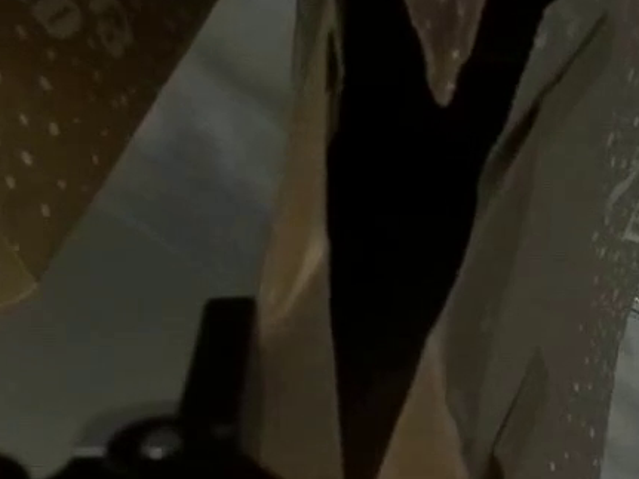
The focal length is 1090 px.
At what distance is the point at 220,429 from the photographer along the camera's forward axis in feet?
0.409

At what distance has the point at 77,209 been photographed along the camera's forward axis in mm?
282

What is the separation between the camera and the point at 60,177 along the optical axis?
0.279m

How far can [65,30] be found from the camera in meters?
0.308

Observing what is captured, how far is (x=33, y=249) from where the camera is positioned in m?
0.258

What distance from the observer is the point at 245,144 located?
84.4 cm

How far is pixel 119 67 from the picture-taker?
1.087 feet

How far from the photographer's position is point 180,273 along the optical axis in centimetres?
72.3
